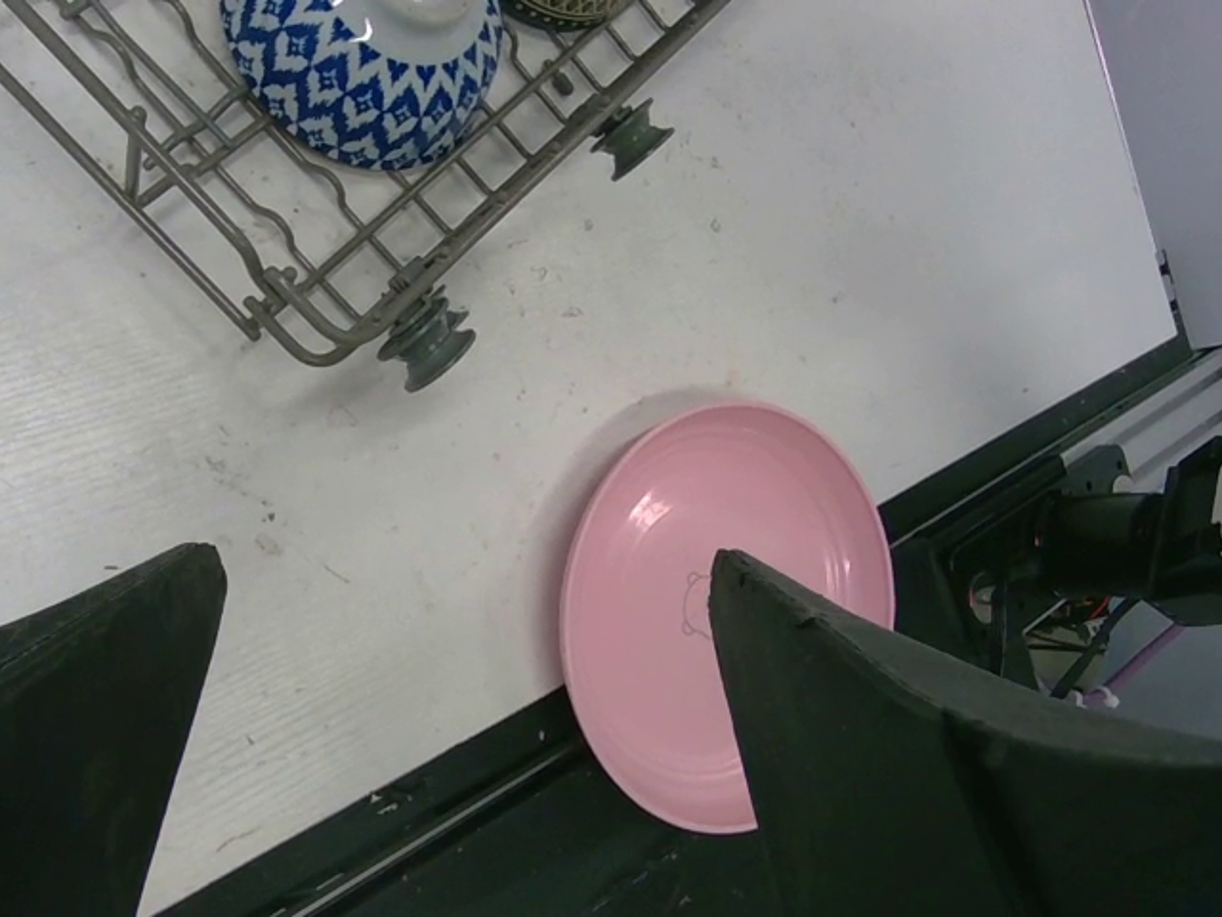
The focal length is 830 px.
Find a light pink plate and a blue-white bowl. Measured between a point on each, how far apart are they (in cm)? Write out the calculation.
Light pink plate: at (736, 478), depth ≈ 41.4 cm
Blue-white bowl: at (369, 71), depth ≈ 30.0 cm
Difference across the image ≈ 22.4 cm
Depth difference = 41.4 - 30.0 = 11.4 cm
Distance = √(difference across the image² + depth difference²) = √(22.4² + 11.4²) = 25.1 cm
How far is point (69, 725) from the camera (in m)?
0.097
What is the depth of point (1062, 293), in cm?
55.7
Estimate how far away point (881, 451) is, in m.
0.471
